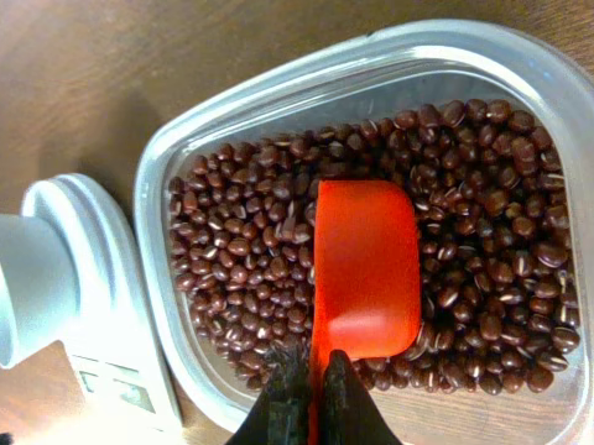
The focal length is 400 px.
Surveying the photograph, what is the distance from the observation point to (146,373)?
313 millimetres

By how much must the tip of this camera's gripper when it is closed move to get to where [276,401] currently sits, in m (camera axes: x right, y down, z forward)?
(-0.009, -0.005, -0.027)

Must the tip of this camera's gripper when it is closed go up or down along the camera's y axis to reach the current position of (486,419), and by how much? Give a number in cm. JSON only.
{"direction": "down", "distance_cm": 4.8}

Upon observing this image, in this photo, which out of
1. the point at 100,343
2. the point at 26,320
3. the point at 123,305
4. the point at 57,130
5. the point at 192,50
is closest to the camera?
the point at 192,50

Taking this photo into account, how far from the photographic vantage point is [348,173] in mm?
133

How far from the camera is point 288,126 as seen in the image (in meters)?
0.138

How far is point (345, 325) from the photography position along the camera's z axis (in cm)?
10.7

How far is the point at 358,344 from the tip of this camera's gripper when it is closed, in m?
0.018

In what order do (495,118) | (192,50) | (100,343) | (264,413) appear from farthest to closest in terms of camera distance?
(100,343) > (192,50) > (495,118) > (264,413)

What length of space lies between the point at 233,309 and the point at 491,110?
4.49 inches

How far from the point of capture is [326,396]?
0.245ft

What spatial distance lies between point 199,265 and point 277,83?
0.080 metres

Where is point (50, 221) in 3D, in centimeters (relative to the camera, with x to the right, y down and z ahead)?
(-19.2, -0.1, 32.3)

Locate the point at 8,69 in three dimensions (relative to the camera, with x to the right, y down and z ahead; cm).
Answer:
(-30.9, -16.4, 44.7)

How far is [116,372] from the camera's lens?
0.347 meters

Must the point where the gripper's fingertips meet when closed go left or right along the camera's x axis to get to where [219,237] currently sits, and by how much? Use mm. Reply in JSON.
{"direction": "left", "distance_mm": 35}

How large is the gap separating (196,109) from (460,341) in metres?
0.116

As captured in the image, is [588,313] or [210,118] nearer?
[588,313]

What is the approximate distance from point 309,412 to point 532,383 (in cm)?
7.5

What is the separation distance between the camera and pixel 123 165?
1.055 ft

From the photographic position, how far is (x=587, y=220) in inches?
2.71

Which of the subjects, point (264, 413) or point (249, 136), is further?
point (249, 136)

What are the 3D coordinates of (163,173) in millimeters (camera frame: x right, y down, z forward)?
(-51, -19, 159)

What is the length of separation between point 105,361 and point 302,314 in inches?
11.18

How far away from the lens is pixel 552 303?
0.110 metres

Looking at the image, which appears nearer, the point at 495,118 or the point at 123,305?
the point at 495,118

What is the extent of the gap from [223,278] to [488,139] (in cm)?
10.5
